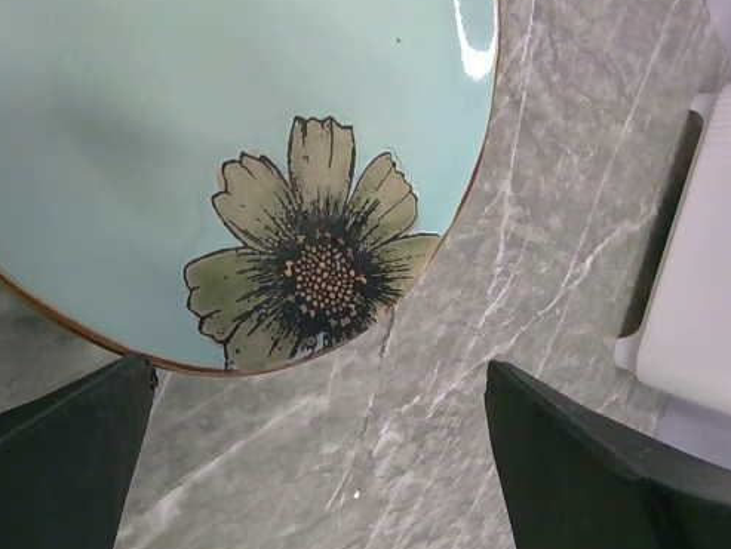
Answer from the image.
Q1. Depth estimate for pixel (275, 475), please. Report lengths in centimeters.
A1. 27.4 centimeters

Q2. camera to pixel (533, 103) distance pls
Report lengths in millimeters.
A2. 378 millimeters

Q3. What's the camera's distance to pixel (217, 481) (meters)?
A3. 0.250 meters

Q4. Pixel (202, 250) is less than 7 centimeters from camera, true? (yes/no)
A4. no

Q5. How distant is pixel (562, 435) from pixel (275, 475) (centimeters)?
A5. 20.5 centimeters

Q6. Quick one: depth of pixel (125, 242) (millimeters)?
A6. 149 millimeters

